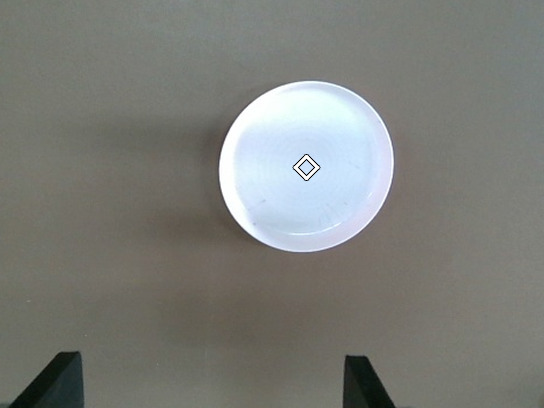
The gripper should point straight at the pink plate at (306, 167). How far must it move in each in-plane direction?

About 3.1 inches right and 2.4 inches up.

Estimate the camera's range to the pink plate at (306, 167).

Somewhere near 18.8 inches.

